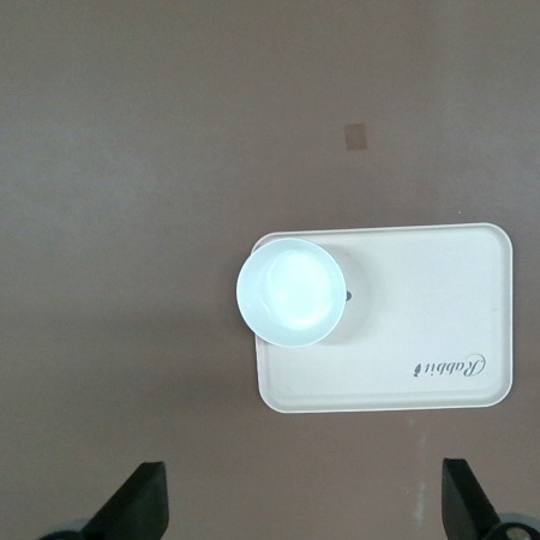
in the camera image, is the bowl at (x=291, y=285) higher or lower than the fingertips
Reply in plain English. The bowl at (x=291, y=285) is higher in the camera image.
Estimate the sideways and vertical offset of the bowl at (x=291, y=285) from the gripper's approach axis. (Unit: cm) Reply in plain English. Shift 4.2 cm left and 3.9 cm up.
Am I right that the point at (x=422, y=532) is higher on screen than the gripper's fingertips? No.
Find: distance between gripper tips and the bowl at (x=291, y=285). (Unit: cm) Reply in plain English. The gap is 38.2 cm.
